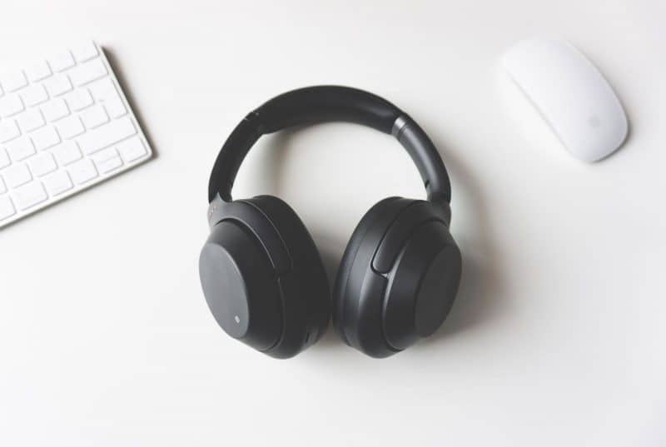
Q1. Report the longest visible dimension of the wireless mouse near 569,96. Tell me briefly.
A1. It's about 10.5 cm long.

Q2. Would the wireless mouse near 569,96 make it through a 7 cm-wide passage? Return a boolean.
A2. True

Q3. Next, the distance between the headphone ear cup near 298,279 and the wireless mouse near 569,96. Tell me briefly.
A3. approx 24.7 cm

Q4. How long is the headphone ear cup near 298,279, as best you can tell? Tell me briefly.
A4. 9.7 cm.

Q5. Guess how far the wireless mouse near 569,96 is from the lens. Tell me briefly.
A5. Looks like 70.8 cm.

